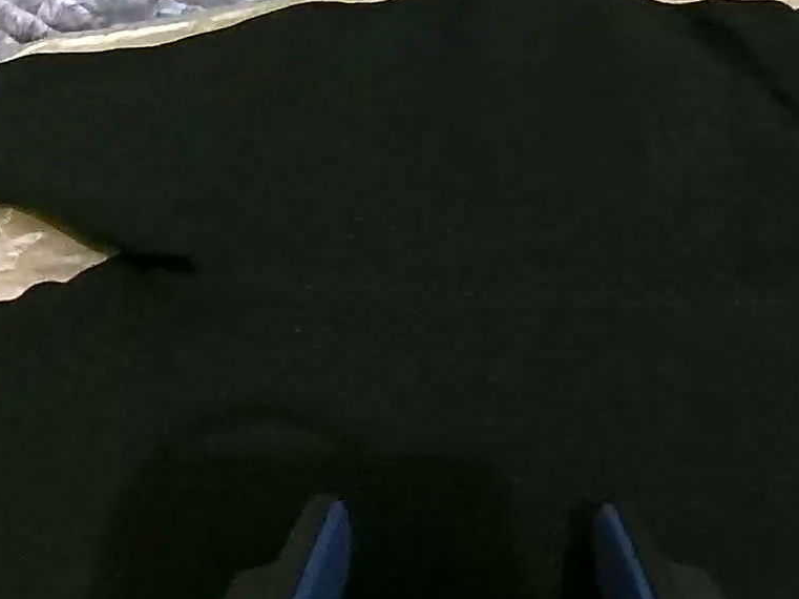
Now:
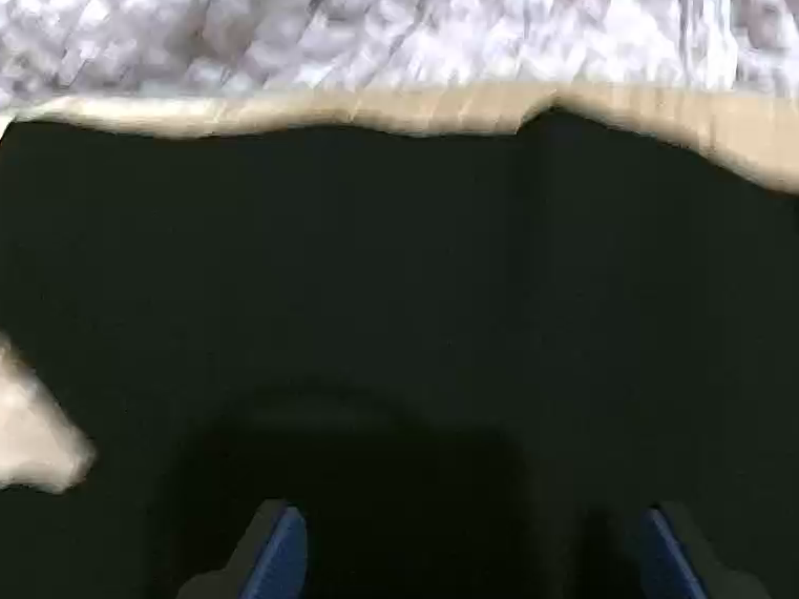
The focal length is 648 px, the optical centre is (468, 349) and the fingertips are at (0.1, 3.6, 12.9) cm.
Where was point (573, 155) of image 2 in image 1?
[504, 4]
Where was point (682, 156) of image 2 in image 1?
out of view
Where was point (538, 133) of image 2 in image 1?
out of view
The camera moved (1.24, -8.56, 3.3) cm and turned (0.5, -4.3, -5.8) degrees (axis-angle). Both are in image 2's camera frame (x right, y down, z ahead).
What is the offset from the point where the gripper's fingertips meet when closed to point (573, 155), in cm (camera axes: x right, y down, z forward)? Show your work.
Same point in image 1: (504, 4)
Lens distortion: too large to triangulate
Depth by eye ~ 21.9 cm
Right of the camera ~ 3.7 cm
Down from the camera ~ -6.8 cm
Offset = (right, down, depth) - fingertips = (3.7, -6.8, 21.9) - (0.1, 3.6, 12.9) = (3.6, -10.4, 9.0) cm
Would closing now pinch that exact spot? no
